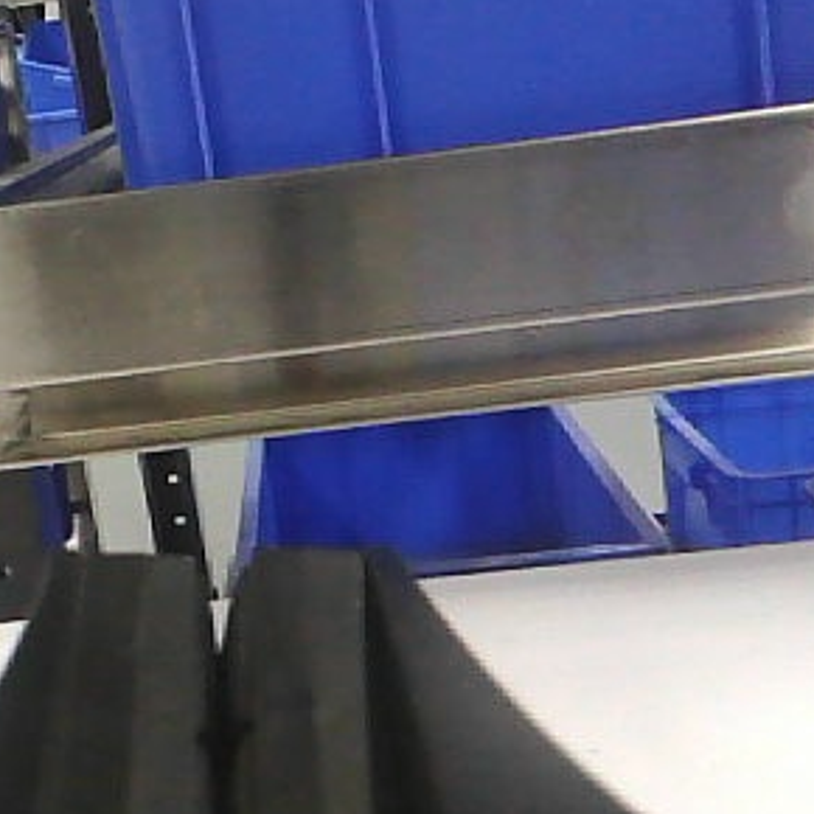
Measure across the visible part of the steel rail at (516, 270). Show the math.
True size ~ 10.2 cm
Edges: (502, 148), (532, 402)
Size in pixels = sqrt((532 - 502)**2 + (402 - 148)**2) = 256 px
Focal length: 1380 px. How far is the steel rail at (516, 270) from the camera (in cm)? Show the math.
Distance from the camera = focal length * true size / size in pixels = 1380 * 10.2 / 256 = 55.0 cm
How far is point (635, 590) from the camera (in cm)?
52.6
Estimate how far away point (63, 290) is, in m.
0.526
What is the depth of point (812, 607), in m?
0.502
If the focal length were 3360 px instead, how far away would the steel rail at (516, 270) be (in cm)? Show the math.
Distance from the camera = focal length * true size / size in pixels = 3360 * 10.2 / 256 = 133.9 cm
